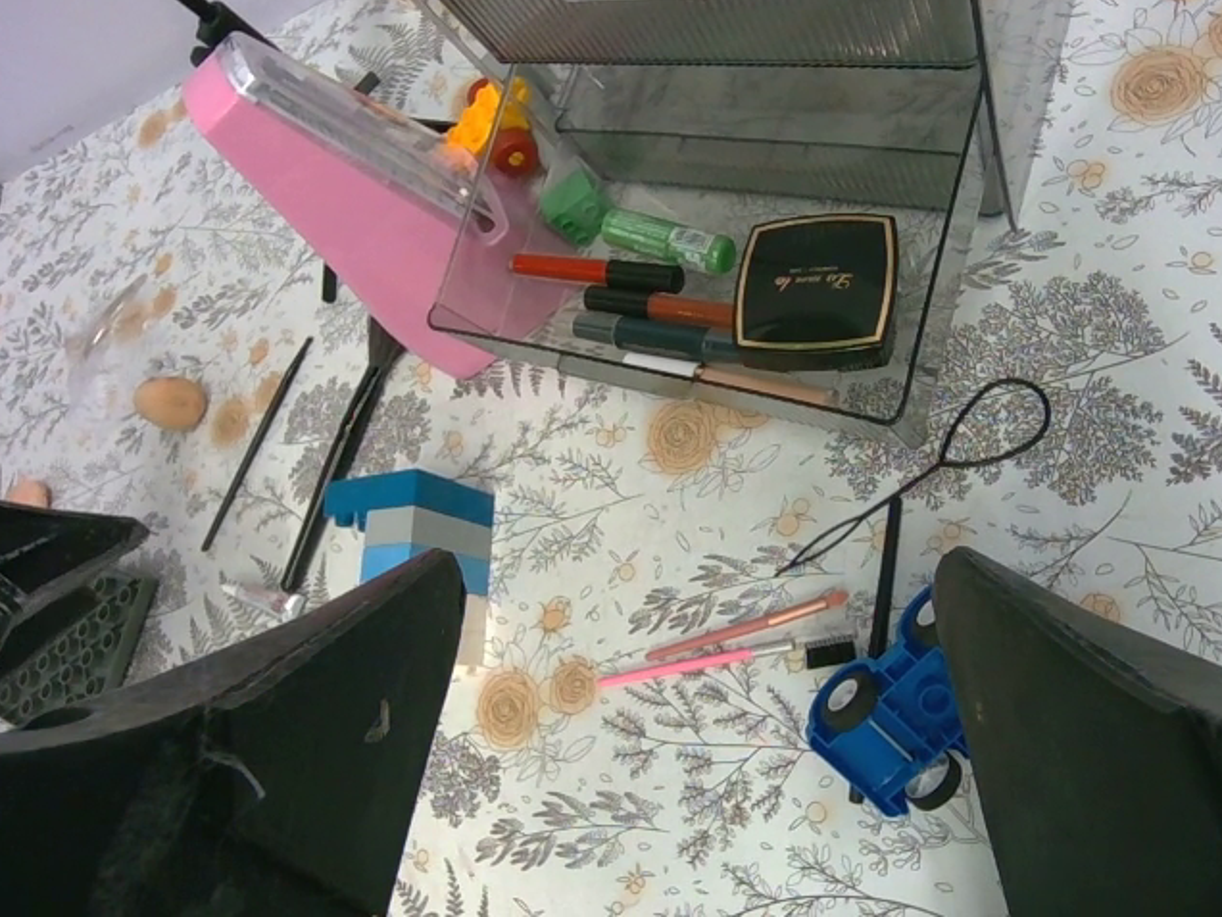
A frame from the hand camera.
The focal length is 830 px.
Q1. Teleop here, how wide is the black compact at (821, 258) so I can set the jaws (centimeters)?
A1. 6.3 cm

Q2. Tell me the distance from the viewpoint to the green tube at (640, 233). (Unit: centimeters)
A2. 39.2 cm

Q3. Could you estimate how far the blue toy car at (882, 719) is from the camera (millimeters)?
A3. 323 mm

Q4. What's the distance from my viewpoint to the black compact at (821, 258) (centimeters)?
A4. 34.1 cm

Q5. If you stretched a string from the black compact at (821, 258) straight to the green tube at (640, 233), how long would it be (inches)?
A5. 3.8 in

